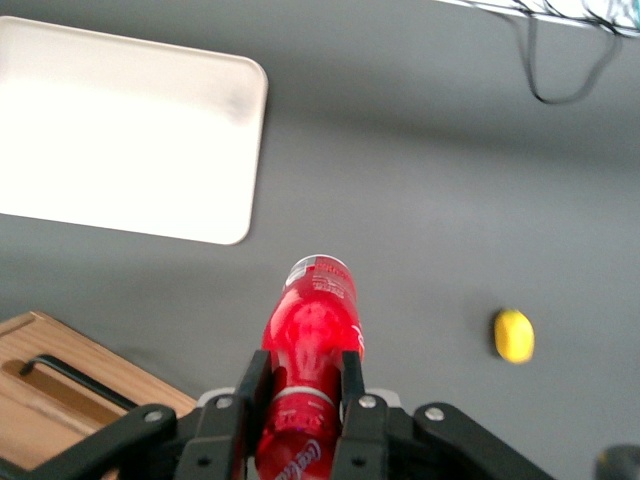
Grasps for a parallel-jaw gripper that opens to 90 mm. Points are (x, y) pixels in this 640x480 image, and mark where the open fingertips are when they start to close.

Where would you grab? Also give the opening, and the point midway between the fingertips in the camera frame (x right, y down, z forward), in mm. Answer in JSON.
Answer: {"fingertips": [[498, 357], [520, 308]], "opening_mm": 89, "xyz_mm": [297, 150, 618]}

